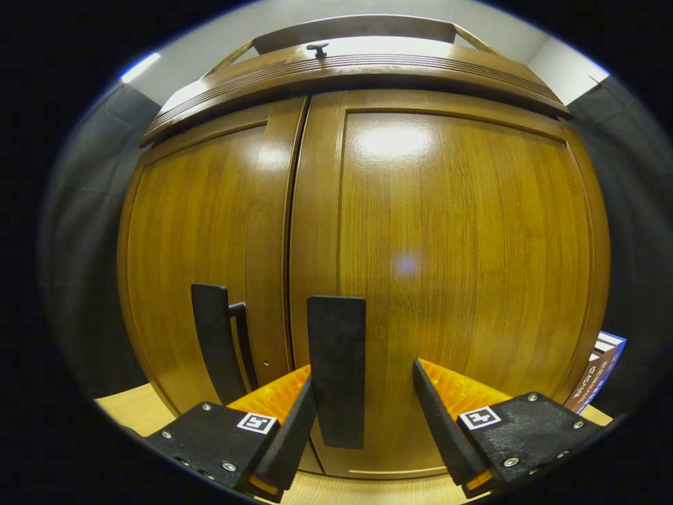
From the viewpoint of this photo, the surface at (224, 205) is 17.0cm away.
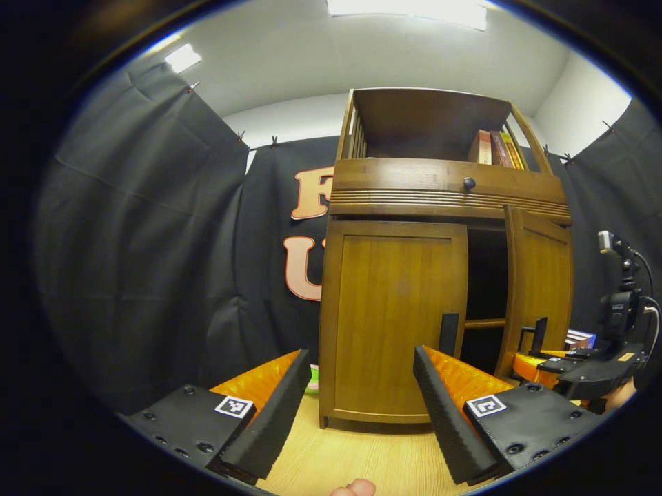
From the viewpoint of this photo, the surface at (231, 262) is 100.4cm away.
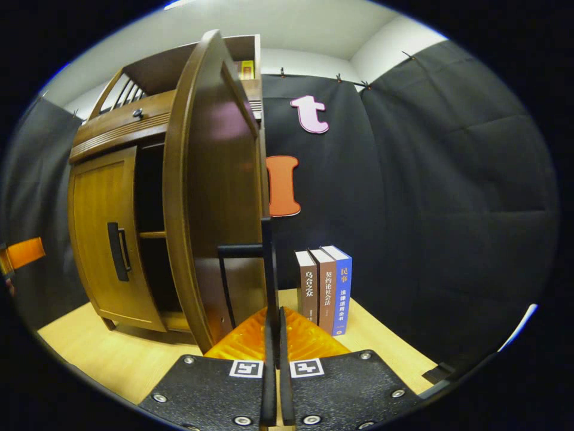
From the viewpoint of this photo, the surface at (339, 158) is 90.4cm away.
